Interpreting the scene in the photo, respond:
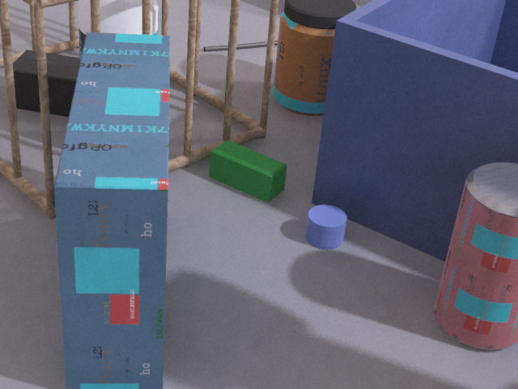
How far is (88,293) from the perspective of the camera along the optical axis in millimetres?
514

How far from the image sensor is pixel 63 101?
84.7 centimetres

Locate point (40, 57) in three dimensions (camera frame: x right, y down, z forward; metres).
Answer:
(-0.159, -0.099, 0.635)

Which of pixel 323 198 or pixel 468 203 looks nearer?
pixel 468 203

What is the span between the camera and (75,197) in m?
0.476

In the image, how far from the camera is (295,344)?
61.3 centimetres

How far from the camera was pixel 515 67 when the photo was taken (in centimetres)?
101.8

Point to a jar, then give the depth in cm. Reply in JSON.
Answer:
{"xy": [306, 53], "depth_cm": 85.5}

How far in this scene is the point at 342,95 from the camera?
0.696 metres

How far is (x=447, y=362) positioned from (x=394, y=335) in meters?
0.043

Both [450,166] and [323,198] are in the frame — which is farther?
[323,198]

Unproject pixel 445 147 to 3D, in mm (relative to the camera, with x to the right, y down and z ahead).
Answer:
(142, -36, 662)

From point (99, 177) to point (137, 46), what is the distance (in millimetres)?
176

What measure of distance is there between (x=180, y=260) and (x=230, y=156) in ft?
0.398

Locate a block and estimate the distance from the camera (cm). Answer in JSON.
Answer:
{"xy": [248, 170], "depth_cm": 75.4}

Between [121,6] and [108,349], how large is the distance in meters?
0.305

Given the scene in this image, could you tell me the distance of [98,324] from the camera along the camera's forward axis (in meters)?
0.528

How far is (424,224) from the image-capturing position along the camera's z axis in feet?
2.311
